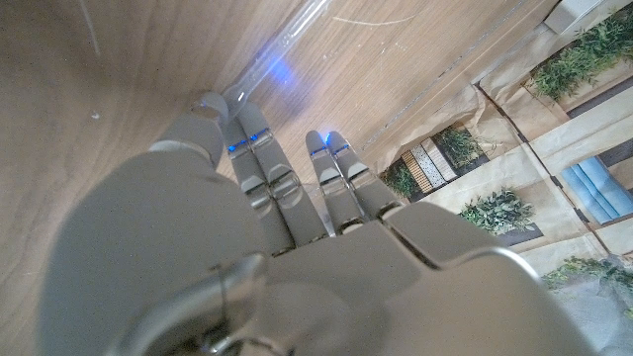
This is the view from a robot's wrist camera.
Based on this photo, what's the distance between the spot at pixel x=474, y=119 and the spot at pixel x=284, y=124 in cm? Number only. 56.8
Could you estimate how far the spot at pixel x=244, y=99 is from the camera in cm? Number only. 14.3
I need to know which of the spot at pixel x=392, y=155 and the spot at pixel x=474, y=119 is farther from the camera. spot at pixel x=392, y=155
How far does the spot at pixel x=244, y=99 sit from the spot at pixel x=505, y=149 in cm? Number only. 62.7
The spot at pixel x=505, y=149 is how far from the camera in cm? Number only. 52.1
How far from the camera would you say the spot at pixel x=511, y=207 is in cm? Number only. 52.7
